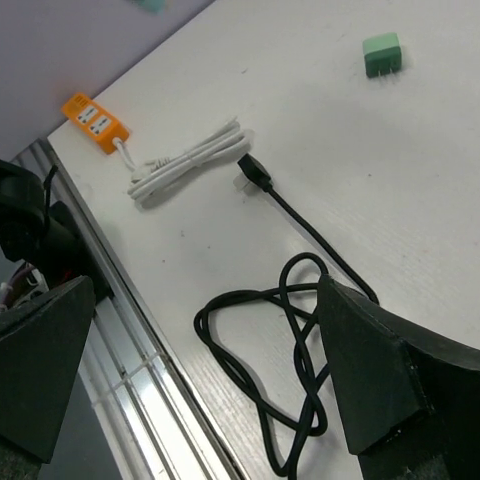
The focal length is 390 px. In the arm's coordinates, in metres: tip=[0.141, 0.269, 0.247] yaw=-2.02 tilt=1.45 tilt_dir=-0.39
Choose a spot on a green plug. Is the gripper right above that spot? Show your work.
Green plug: pixel (383, 52)
Going straight down, the gripper lands at: (310, 387)
Gap right in the image ≈ 0.130 m
Gap up in the image ≈ 0.376 m
Image right, in the arm's axes = (cos(yaw), sin(yaw)) = (cos(-2.02), sin(-2.02)) = (-0.434, -0.901)
Image up, in the arm's axes = (-sin(yaw), cos(yaw)) = (0.901, -0.434)
Move = gap right * image right + gap up * image up = 0.130 * (-0.434, -0.901) + 0.376 * (0.901, -0.434) = (0.282, -0.280) m
Goal = tip + move = (0.141, 0.269) + (0.282, -0.280) = (0.423, -0.011) m
Distance to move = sqrt(0.282^2 + (-0.280)^2) = 0.397 m
Lined up (within 0.02 m)? 0.397 >= 0.02, so no
